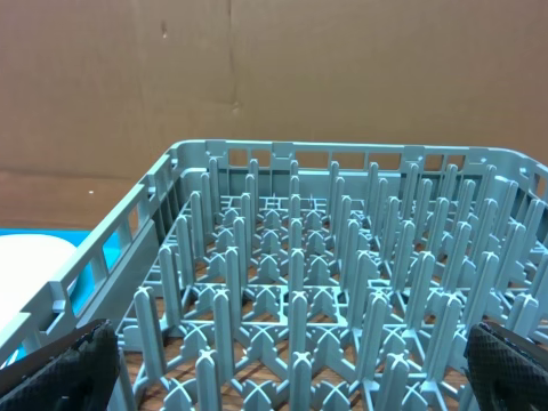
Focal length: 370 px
The camera's distance to the point at x=0, y=204 comes out to five hundred seventy-three millimetres.
By my estimate, the point at x=468, y=193 is five hundred six millimetres from the camera.
The distance between the lens and the point at x=437, y=184 is five hundred thirty-four millimetres.
The point at x=25, y=238 is at a depth of four hundred thirty-nine millimetres.
The camera sees the point at x=513, y=367 at a depth of seventy-four millimetres.
Measured point to point, the point at x=513, y=367 and the point at x=25, y=238 are four hundred ninety-seven millimetres apart.
The distance between the lens and the point at x=380, y=74 is five hundred forty-five millimetres.
